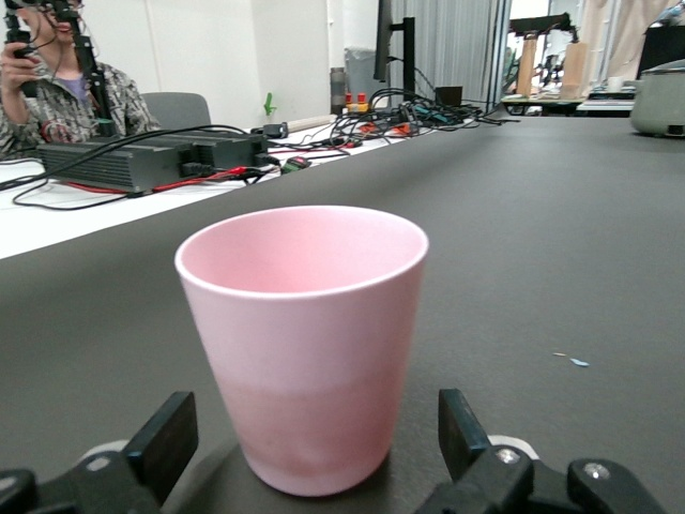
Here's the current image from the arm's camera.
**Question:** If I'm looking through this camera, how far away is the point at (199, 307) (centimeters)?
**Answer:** 10.8

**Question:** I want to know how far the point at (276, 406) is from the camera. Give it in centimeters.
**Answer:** 11.5

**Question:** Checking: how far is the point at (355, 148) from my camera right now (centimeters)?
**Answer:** 94.9

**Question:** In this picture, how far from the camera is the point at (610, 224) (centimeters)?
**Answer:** 38.8

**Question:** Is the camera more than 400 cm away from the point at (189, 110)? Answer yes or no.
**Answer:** No.

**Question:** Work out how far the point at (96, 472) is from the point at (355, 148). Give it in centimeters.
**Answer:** 90.7

